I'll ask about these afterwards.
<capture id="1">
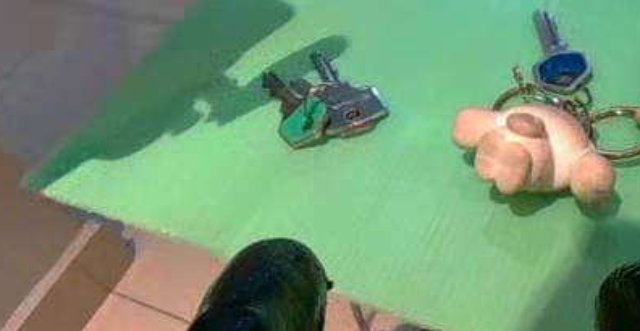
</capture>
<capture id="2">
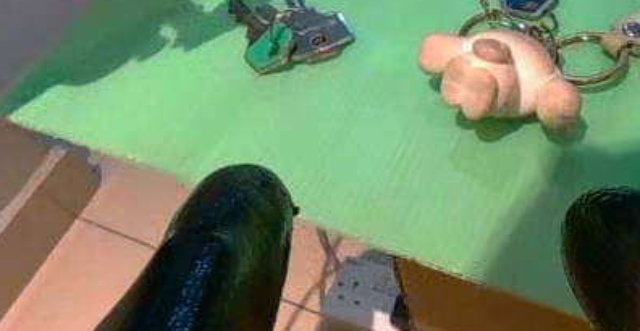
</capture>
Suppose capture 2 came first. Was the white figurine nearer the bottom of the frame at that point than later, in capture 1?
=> No.
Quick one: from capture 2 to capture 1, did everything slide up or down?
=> Down.
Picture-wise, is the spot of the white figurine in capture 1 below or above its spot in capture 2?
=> Below.
